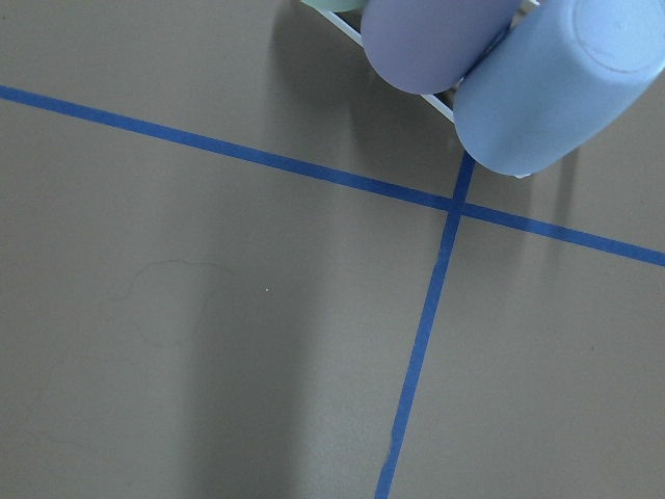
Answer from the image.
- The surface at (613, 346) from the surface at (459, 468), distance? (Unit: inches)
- roughly 6 inches
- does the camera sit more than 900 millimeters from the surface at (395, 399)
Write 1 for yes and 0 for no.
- 0
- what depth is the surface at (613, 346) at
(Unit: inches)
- roughly 15 inches
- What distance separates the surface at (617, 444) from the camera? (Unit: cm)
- roughly 38 centimeters
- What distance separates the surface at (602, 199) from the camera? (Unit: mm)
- roughly 373 millimeters
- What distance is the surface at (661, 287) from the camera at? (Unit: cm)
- roughly 37 centimeters
